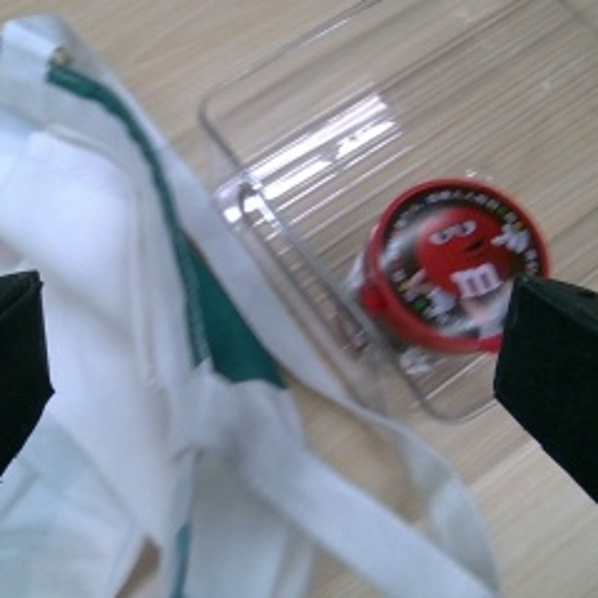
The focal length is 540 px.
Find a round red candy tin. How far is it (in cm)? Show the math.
Location: (457, 242)
Opposite edges: (402, 339), (500, 192)
Size in pixels = sqrt((500 - 402)^2 + (339 - 192)^2) = 177 px
True size: about 6.7 cm
Distance = focal length * true size / size in pixels = 540 * 6.7 / 177 = 20.4 cm
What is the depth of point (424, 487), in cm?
23.2
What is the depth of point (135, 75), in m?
0.313
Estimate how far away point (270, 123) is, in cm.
30.3
